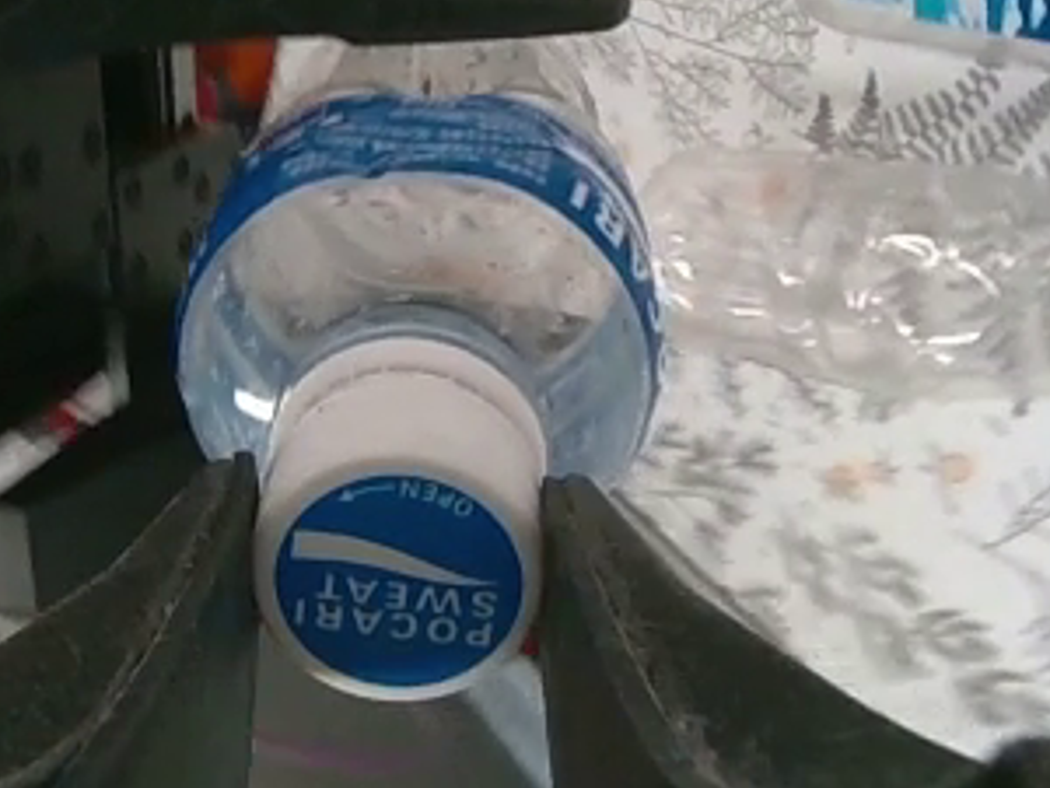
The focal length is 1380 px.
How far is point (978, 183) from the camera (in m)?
0.390
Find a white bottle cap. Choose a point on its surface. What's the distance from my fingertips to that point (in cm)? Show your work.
Where the fingertips would meet: at (403, 490), depth ≈ 14.9 cm
White bottle cap: at (407, 443), depth ≈ 13.4 cm
Ahead = object depth - fingertip depth = 13.4 - 14.9 = -1.5 cm
Right of the fingertips ≈ 0.1 cm
Down from the fingertips ≈ -0.7 cm
Straight-line distance = √(ahead² + right² + down²) = √((-1.5)² + 0.1² + (-0.7)²) = 1.7 cm
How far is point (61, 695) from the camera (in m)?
0.083
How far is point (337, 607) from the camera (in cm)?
13.5
